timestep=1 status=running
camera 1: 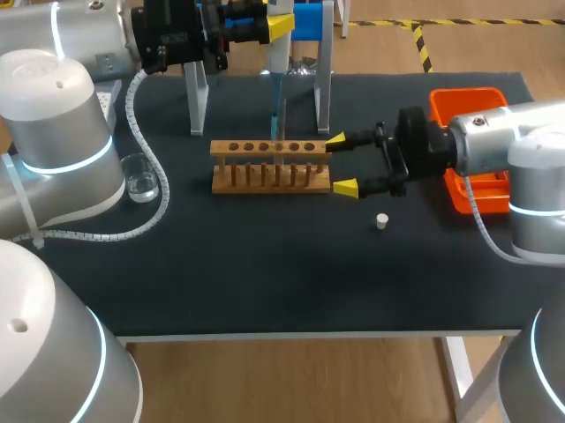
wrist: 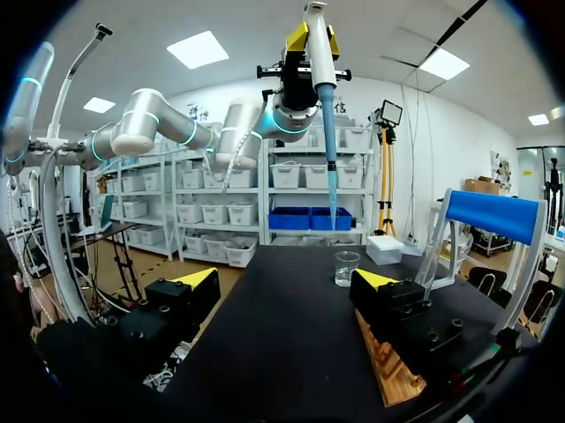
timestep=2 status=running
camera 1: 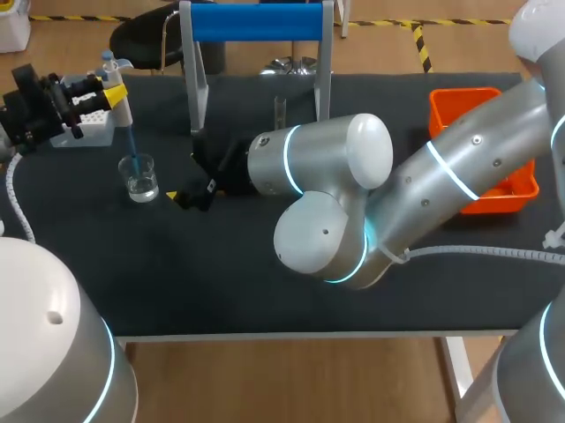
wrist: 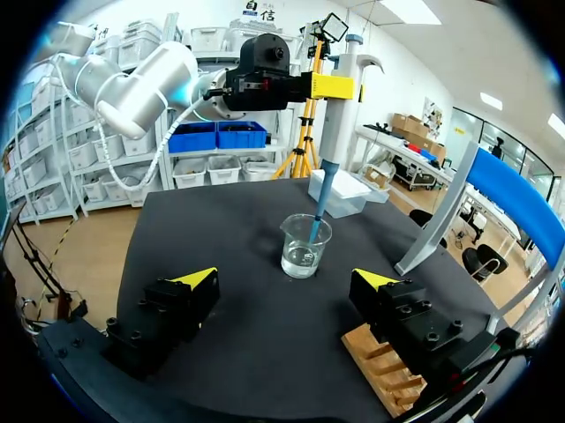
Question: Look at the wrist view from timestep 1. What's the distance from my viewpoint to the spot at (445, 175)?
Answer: 2.16 m

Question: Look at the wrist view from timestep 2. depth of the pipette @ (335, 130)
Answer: 0.17 m

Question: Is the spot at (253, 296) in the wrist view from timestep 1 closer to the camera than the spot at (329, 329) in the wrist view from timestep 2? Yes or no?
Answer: no

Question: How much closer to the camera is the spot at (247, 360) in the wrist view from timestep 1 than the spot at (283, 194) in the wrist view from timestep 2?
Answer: 0.26 m

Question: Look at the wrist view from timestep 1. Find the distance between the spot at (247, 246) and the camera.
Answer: 2.13 m

